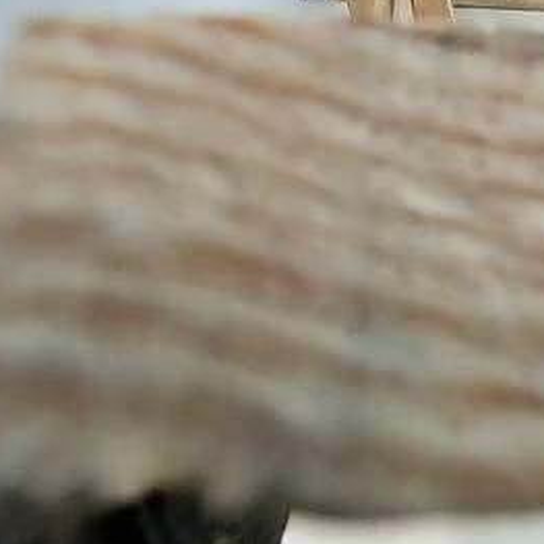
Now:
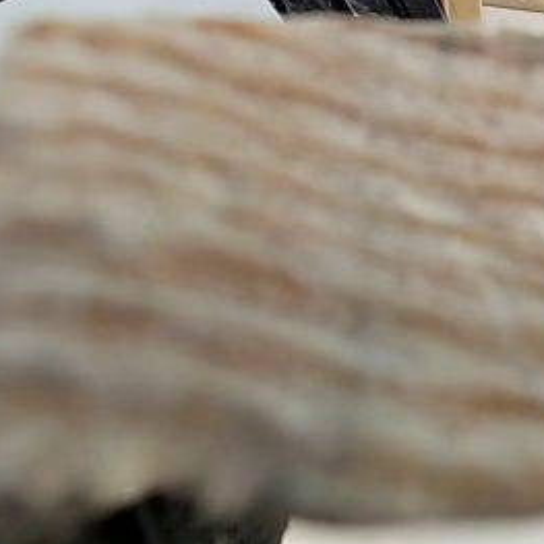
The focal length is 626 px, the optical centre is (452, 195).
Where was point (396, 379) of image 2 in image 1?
moved
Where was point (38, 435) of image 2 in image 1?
on the gripper
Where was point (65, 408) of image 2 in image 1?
on the gripper
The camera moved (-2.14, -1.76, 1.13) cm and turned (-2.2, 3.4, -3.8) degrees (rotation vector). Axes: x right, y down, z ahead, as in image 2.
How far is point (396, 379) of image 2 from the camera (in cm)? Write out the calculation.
Match in image 1: it moved, so can't triangulate
Estimated depth ≈ 6.6 cm
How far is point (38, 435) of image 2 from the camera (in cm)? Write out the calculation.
Match in image 1: it moves with the camera, so can't triangulate
Estimated depth ≈ 5.7 cm
